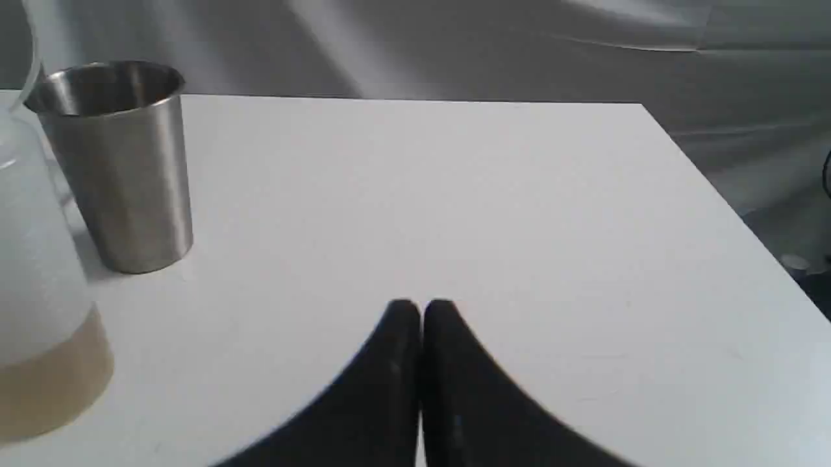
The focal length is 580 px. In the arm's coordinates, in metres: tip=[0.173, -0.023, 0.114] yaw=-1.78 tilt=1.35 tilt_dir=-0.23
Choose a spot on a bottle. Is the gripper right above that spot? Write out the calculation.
Bottle: pixel (38, 292)
Spot straight below the gripper: below the image
Error right in the image ≈ -0.166 m
Error up in the image ≈ 0.113 m
Image right, in the arm's axes = (cos(yaw), sin(yaw)) = (cos(-1.78), sin(-1.78)) = (-0.208, -0.978)
Image up, in the arm's axes = (-sin(yaw), cos(yaw)) = (0.978, -0.208)
Move = error right × image right + error up × image up = -0.166 × (-0.208, -0.978) + 0.113 × (0.978, -0.208) = (0.145, 0.139) m
Target = tip + move = (0.173, -0.023) + (0.145, 0.139) = (0.318, 0.116) m
Length of the move = √(0.145² + 0.139²) = 0.201 m
Lined up (within 0.02 m)? 0.201 ≥ 0.02, so no
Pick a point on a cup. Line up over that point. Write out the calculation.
Cup: pixel (120, 165)
Spot straight below the gripper: below the image
Error right in the image ≈ -0.175 m
Error up in the image ≈ 0.223 m
Image right, in the arm's axes = (cos(yaw), sin(yaw)) = (cos(-1.78), sin(-1.78)) = (-0.208, -0.978)
Image up, in the arm's axes = (-sin(yaw), cos(yaw)) = (0.978, -0.208)
Move = error right × image right + error up × image up = -0.175 × (-0.208, -0.978) + 0.223 × (0.978, -0.208) = (0.254, 0.125) m
Target = tip + move = (0.173, -0.023) + (0.254, 0.125) = (0.427, 0.102) m
Length of the move = √(0.254² + 0.125²) = 0.283 m
Lined up before the move (within 0.02 m)? 0.283 ≥ 0.02, so no
